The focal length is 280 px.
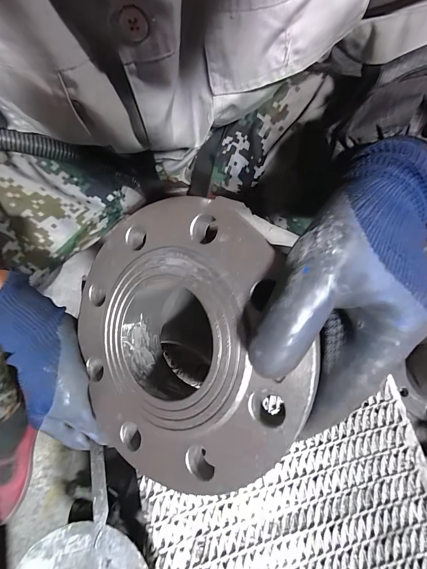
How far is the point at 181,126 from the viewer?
245 millimetres

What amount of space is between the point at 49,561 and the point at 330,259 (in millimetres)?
445

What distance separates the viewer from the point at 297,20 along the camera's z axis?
180mm

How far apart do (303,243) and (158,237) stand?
0.350 ft

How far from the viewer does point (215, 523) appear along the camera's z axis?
36.2cm

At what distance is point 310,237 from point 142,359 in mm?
161

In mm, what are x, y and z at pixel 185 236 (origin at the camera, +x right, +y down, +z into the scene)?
(-19, -32, 186)

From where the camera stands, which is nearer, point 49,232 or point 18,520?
point 49,232

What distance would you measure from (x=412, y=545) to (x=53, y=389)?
47.9cm

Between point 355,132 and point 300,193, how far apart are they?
0.521 feet

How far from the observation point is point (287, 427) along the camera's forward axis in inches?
5.83

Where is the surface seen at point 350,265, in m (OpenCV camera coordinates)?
(0.062, -0.009, 0.126)

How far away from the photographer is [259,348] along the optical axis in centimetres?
13.2

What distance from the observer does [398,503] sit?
371mm

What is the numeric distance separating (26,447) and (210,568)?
1.287ft

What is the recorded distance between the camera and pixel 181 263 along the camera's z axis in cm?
18.4

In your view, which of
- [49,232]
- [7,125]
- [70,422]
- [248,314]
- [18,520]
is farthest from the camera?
[18,520]

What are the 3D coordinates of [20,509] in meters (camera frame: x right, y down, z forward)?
(-0.363, 0.424, 0.523)

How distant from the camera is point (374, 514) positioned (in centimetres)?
36.8

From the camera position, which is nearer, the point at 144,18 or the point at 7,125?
the point at 144,18

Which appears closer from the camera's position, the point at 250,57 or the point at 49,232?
the point at 250,57

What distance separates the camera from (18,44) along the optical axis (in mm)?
148

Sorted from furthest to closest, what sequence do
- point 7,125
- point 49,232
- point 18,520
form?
point 18,520
point 49,232
point 7,125
